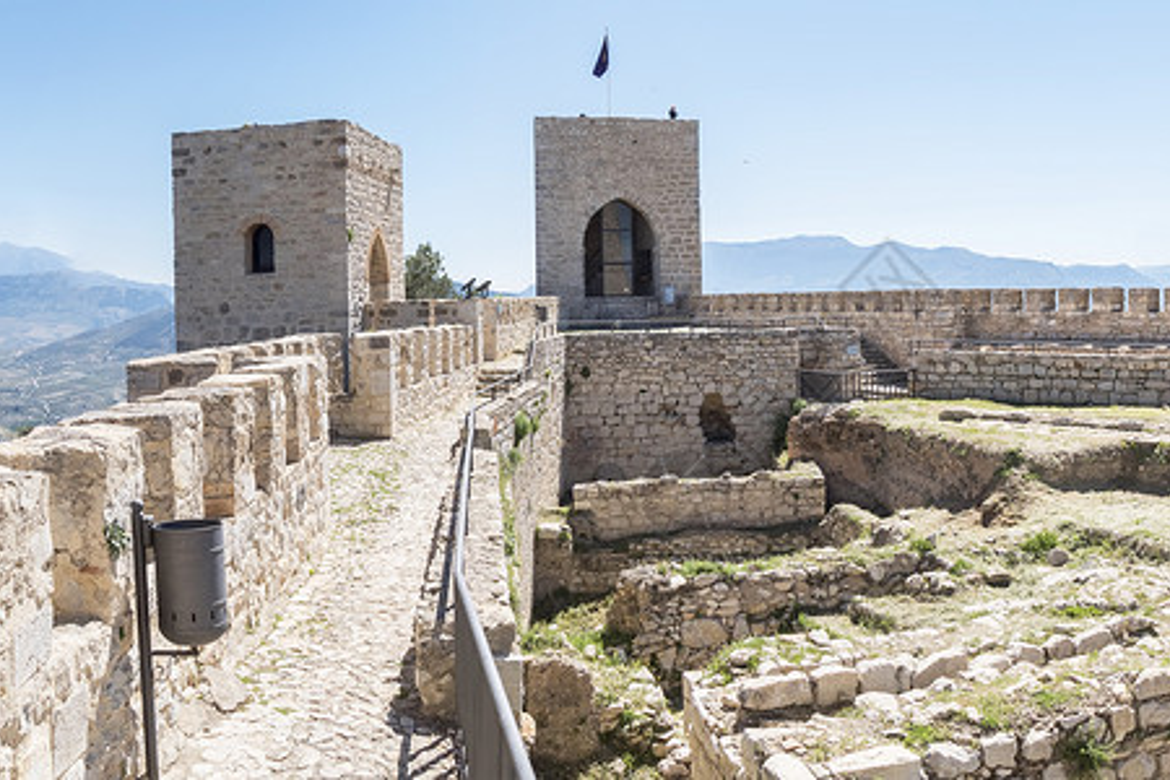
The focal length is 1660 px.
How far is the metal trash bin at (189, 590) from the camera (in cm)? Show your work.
Edge pixels: (186, 519), (193, 647)
Real size ≈ 37.0 cm
Apparent size = √((193 − 186)² + (647 − 519)²) = 128 px
Depth = focal length × real size ÷ apparent size = 1660 × 37.0 ÷ 128 = 479.8 cm
